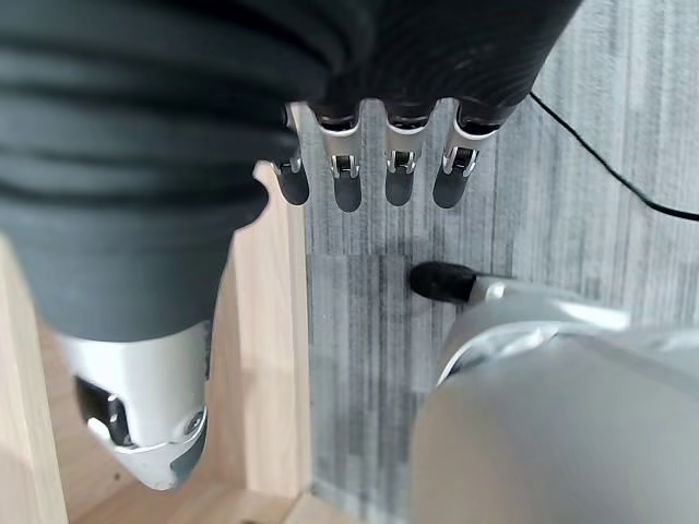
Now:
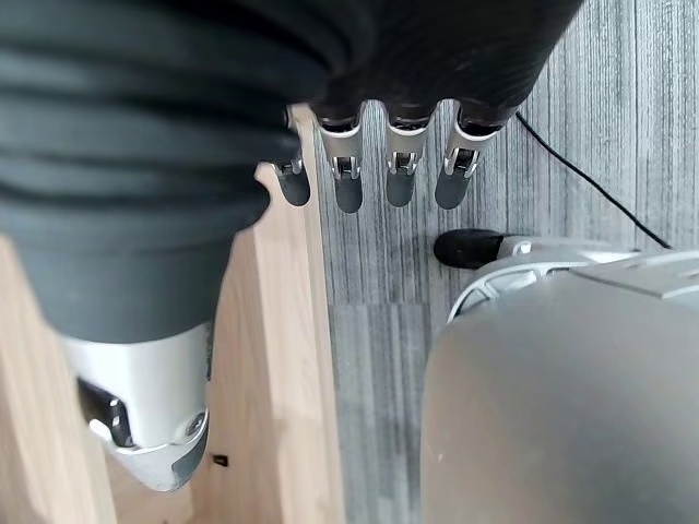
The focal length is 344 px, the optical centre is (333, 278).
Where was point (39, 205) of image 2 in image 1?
on the gripper
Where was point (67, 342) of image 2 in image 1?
on the gripper
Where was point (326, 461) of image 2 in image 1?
[294, 414]
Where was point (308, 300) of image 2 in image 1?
[286, 245]
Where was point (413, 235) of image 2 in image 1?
hidden
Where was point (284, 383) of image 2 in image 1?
[256, 332]
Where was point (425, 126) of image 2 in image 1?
on the gripper
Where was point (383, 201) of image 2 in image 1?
[371, 146]
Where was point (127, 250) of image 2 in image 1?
on the gripper
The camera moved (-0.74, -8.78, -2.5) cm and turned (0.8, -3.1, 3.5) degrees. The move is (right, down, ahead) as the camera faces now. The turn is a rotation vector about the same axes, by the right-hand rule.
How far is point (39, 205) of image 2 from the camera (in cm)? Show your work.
In image 1: it moves with the camera, so can't triangulate
Depth: about 4.8 cm
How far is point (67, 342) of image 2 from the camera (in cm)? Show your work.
In image 1: it moves with the camera, so can't triangulate
Depth: about 6.1 cm
